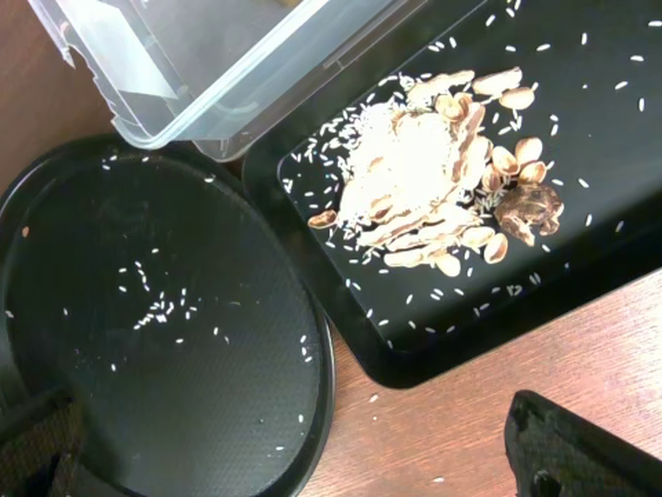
> How far from the camera would you say the point at (265, 373) is, in inches?
I'd estimate 14.0 inches.
> What's the camera depth reading for the point at (308, 93), in inches?
The camera is 12.2 inches from the point at (308, 93).
> What is the depth value of the point at (284, 300), in inches?
It's roughly 13.4 inches from the lens.
> Assess if the point at (88, 247) is at a larger distance from the camera than the point at (505, 387). (yes/no)
yes
> Say the depth of the point at (243, 401). Use inches.
It's 14.4 inches away.
> need distance the point at (505, 387) to the point at (284, 300)
Use inches.
Around 6.5 inches.
